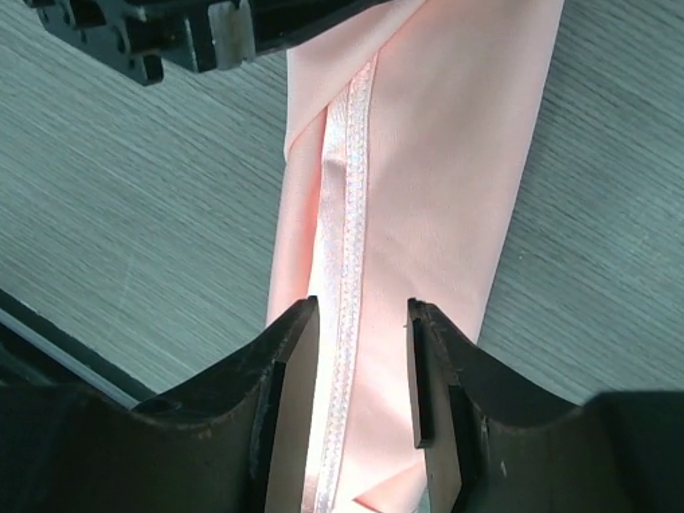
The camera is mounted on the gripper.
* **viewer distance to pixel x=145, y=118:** 0.218m.
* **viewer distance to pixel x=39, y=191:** 0.253m.
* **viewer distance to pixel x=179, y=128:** 0.214m.
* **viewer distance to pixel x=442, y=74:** 0.163m.
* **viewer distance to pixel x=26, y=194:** 0.257m.
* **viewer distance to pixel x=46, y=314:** 0.287m.
